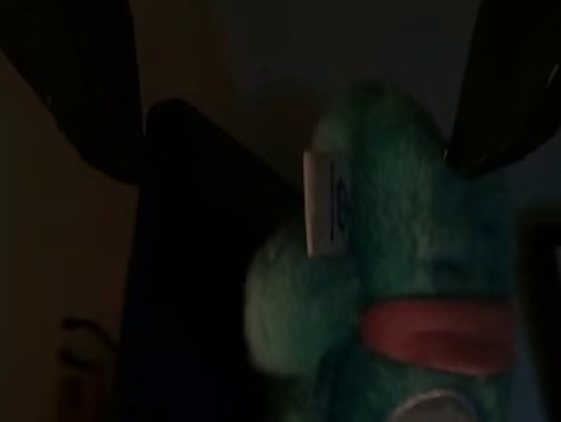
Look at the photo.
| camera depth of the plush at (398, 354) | 10.0 centimeters |
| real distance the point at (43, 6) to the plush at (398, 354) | 7.4 centimeters |
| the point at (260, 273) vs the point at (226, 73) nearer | The point at (260, 273) |
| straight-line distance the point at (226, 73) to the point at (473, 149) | 9.6 centimeters |
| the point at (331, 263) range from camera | 9.8 centimeters |
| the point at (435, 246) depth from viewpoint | 10.2 centimeters |
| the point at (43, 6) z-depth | 6.7 centimeters |
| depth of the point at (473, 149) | 9.8 centimeters |
